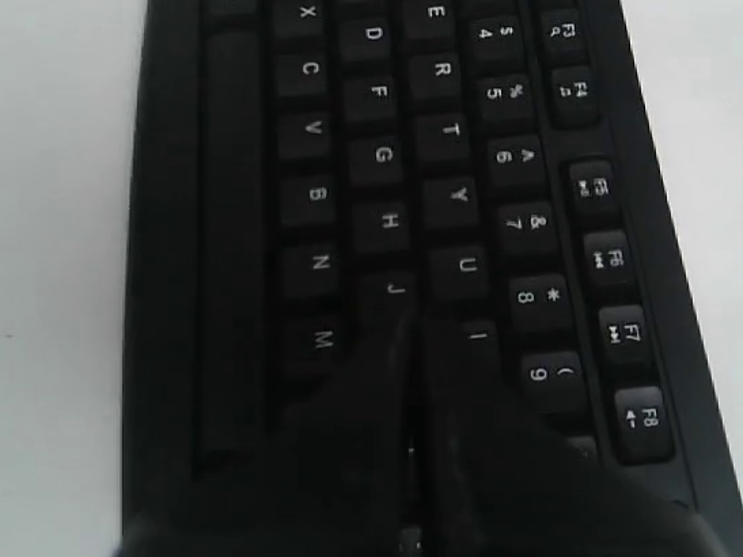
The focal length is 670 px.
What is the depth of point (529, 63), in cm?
18.9
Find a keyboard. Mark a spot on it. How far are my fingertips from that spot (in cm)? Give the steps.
Where the fingertips would meet: at (413, 392), depth ≈ 12.0 cm
Keyboard: at (381, 109), depth ≈ 18.3 cm
Forward = object depth − fingertip depth = 18.3 − 12.0 = 6.3 cm
Right of the fingertips ≈ -0.8 cm
Down from the fingertips ≈ -6.0 cm
Total distance = √(forward² + right² + down²) = √(6.3² + (-0.8)² + (-6.0)²) = 8.7 cm
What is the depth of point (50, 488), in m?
0.168
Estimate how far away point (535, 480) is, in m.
0.063
